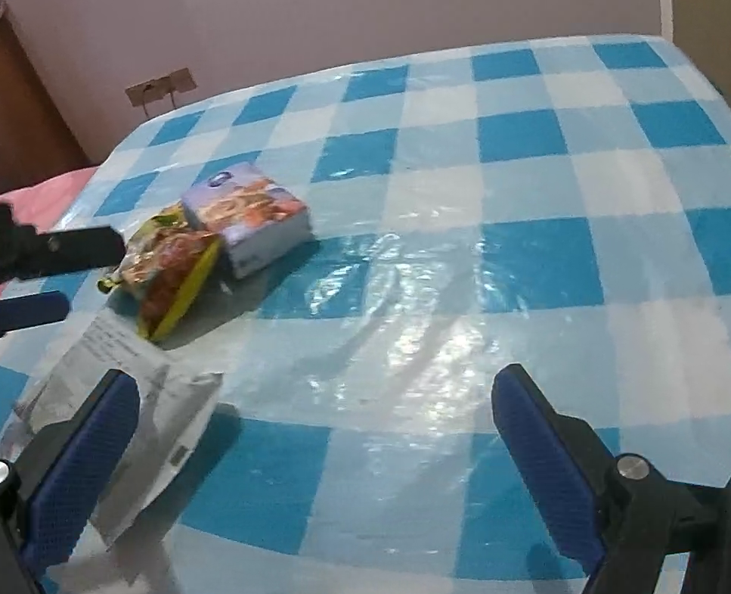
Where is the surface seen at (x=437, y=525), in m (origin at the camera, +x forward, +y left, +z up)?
(0.151, -0.027, -0.082)

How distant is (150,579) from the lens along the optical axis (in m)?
0.156

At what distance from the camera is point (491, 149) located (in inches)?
10.83

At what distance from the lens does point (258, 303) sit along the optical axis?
24.6 centimetres

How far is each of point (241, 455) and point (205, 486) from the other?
0.022m

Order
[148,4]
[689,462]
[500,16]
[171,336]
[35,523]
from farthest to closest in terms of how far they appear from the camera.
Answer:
[148,4] → [500,16] → [171,336] → [689,462] → [35,523]

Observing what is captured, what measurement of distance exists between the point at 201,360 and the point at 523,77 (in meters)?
0.308

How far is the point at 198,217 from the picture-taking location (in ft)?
0.826

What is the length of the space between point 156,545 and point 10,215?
0.481ft

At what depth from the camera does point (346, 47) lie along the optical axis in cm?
131.0

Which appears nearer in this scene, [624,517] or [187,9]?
[624,517]

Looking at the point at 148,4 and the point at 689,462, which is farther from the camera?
the point at 148,4

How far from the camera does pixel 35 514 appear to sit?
61mm

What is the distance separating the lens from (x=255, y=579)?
0.151m

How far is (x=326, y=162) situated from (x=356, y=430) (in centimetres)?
20.0

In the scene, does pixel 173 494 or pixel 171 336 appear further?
pixel 171 336

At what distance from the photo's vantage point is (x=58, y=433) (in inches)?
3.16

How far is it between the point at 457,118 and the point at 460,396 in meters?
0.209

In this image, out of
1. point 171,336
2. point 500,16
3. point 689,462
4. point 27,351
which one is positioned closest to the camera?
point 689,462

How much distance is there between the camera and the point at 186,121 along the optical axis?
0.454 meters

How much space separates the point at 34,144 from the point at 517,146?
2.130 meters

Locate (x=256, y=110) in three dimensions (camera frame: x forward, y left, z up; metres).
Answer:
(0.413, 0.103, 0.178)

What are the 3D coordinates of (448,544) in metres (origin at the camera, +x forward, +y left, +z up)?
(0.145, -0.030, -0.087)
